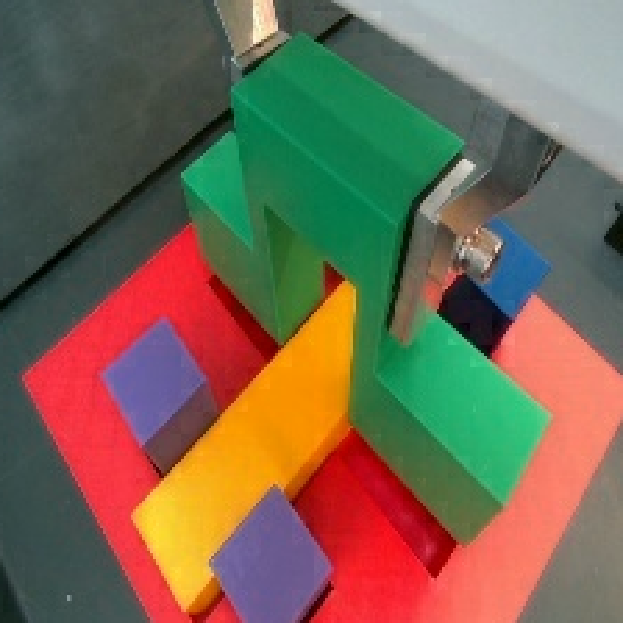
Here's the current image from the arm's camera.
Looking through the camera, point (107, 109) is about 31.9 centimetres away.
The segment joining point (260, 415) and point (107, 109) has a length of 23.3 centimetres.
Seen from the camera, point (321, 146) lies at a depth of 12.2 centimetres.
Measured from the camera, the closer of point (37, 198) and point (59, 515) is point (59, 515).
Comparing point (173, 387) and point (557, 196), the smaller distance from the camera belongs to point (173, 387).
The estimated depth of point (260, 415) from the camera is 18.9 centimetres.
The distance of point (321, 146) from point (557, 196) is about 29.9 centimetres.
